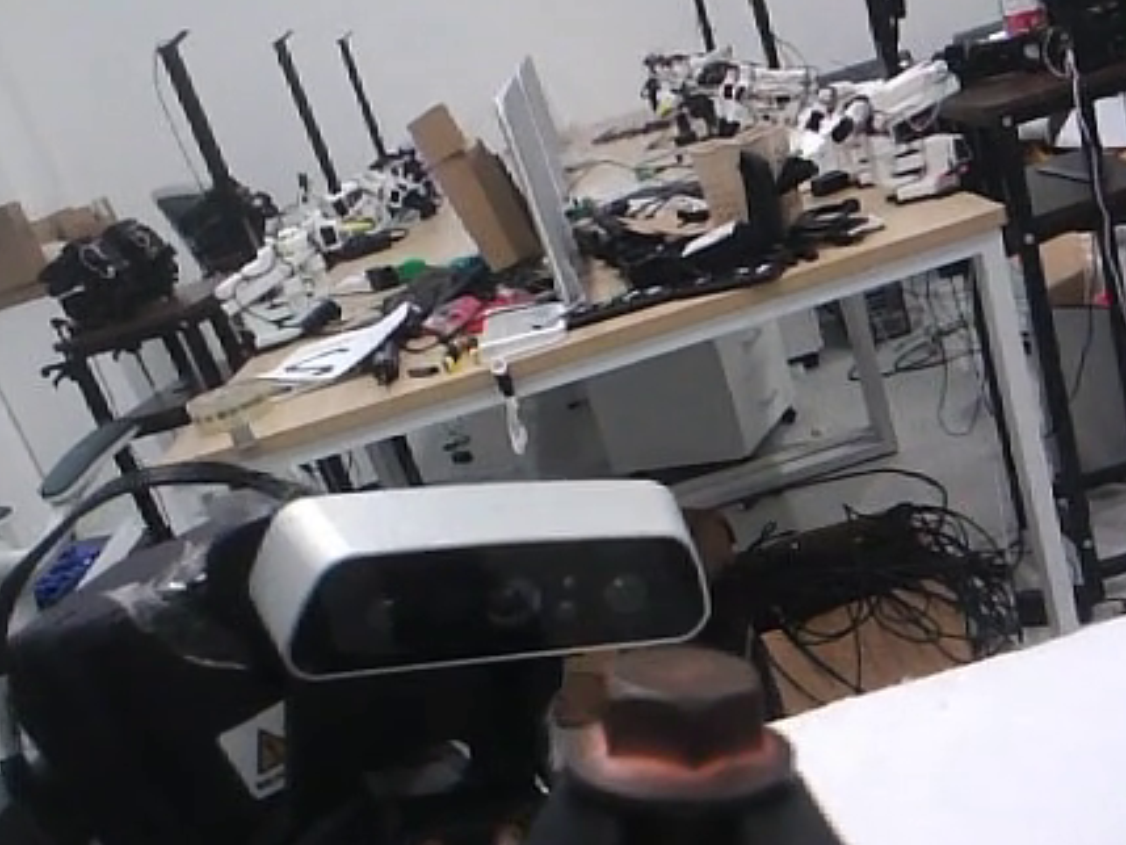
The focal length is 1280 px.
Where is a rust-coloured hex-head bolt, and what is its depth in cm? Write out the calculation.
Pixel: (681, 733)
Opposite edges: (594, 724), (765, 724)
Size in pixels = 765 − 594 = 171 px
True size ≈ 1.4 cm
Distance = focal length × true size / size in pixels = 1280 × 1.4 / 171 = 10.5 cm
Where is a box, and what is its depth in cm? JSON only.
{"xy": [3, 247], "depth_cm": 427.4}
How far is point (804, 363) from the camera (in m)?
3.698
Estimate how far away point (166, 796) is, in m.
0.247
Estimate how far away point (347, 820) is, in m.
0.232
